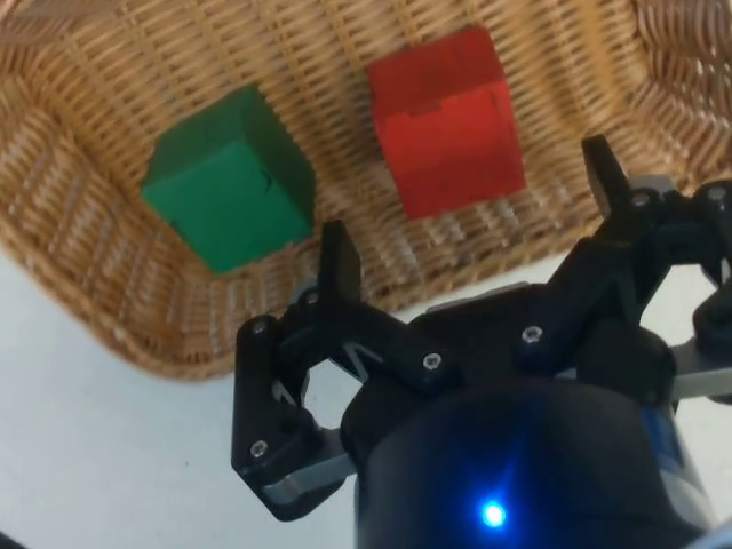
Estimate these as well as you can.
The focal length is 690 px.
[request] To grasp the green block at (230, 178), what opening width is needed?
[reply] 2.5 inches
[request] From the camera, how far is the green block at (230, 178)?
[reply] 10.5 inches
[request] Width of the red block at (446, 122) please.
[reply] 1.9 inches
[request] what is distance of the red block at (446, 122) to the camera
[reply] 10.0 inches
